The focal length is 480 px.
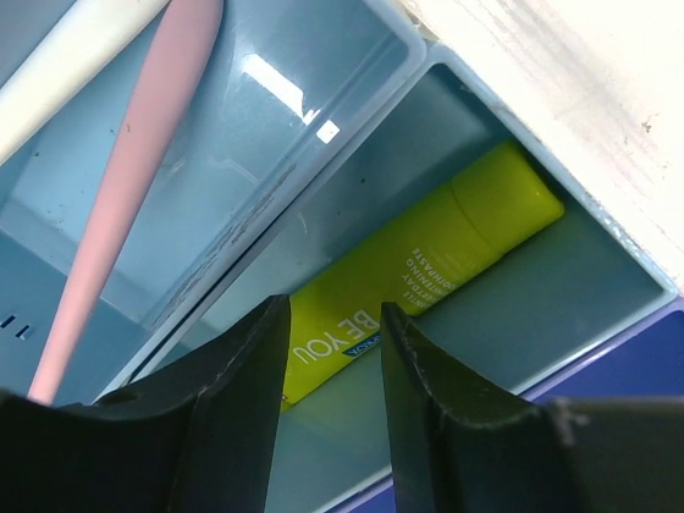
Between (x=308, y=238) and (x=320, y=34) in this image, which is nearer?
(x=320, y=34)

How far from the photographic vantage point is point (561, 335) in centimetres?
11.6

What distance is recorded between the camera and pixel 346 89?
0.151 metres

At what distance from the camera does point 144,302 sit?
20.4cm

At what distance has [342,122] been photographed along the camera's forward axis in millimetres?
151

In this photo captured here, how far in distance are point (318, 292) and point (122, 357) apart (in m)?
0.088

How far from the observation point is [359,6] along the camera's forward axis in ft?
0.457

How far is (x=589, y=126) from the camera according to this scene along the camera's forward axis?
0.154 meters

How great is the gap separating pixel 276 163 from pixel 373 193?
3.5 cm

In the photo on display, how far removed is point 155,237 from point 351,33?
0.104 meters

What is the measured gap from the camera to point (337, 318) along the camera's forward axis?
170 mm

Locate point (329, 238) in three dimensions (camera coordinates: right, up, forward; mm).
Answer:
(-5, 7, 180)

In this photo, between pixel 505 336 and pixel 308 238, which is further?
pixel 308 238

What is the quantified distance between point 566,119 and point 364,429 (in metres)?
0.122

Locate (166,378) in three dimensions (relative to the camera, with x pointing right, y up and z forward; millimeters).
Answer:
(-31, -21, 84)

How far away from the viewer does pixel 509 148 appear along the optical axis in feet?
0.451

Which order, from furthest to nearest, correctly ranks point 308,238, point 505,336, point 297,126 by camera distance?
point 308,238, point 297,126, point 505,336

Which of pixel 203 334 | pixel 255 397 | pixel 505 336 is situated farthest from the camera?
pixel 203 334

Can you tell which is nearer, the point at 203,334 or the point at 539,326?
the point at 539,326

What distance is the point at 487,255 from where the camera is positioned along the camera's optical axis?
0.477ft

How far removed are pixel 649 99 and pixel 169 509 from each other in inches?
6.65

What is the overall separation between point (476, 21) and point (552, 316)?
0.089 meters

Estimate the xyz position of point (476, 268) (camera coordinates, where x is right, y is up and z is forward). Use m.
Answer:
(0.042, -0.004, 0.149)
